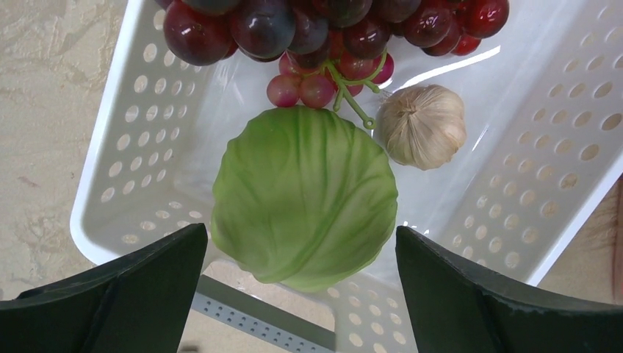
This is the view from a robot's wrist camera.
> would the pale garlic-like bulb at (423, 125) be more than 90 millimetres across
No
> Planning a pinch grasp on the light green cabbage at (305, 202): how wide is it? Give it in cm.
8.8 centimetres
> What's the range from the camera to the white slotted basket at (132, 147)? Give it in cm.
16.1 centimetres
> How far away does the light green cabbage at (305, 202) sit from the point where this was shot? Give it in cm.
13.8 centimetres
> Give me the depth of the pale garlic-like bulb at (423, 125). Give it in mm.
167 millimetres
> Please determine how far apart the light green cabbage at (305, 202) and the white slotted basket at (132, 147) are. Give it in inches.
3.8 inches
